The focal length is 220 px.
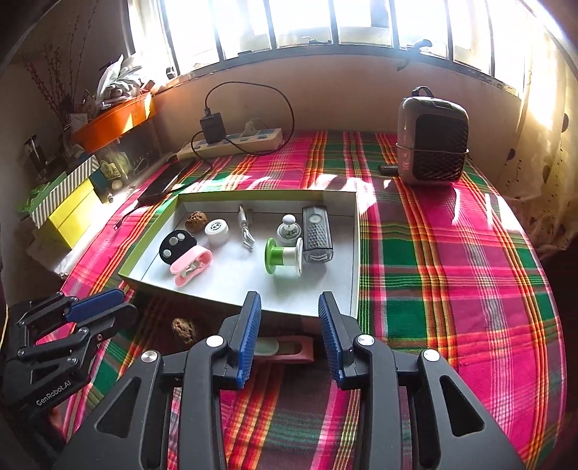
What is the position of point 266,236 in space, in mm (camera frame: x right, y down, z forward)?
(-23, -7, 249)

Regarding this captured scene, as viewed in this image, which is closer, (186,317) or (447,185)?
(186,317)

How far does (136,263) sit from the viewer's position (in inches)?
8.57

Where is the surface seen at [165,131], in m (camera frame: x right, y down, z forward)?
(-0.372, -0.340, 0.545)

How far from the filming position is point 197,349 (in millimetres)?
71

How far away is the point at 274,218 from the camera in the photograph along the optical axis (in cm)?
26.8

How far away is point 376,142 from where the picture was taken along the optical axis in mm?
413

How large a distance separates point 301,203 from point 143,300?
0.708ft

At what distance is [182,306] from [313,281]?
12.7 cm

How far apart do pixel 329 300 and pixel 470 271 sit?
0.609ft

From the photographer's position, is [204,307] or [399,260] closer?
[204,307]

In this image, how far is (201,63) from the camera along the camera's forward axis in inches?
16.43

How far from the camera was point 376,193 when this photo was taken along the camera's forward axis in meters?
0.282

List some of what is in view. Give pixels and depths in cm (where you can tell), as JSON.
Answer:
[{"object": "pale green insert", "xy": [267, 346], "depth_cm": 14.3}, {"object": "plaid cloth", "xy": [452, 275], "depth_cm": 17.7}, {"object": "box", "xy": [356, 253]}]

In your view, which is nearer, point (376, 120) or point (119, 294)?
point (119, 294)

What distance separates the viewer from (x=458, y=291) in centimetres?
16.4

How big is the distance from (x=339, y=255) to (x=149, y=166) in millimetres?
595

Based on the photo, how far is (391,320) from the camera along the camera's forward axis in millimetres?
162
